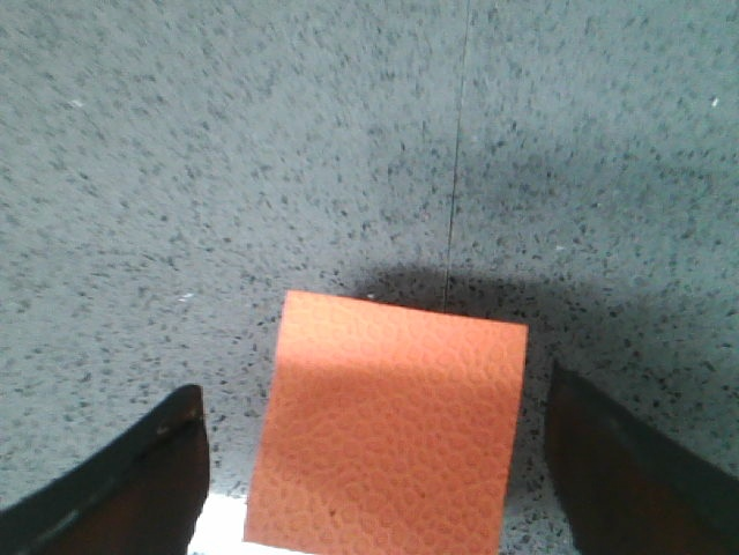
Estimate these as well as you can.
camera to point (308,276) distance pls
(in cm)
20.7 cm.
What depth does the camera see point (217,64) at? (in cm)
23.0 cm.
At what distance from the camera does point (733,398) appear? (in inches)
7.3 in.
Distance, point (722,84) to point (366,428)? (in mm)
182 mm.
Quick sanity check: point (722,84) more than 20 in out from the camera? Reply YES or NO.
NO.
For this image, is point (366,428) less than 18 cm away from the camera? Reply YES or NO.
YES.
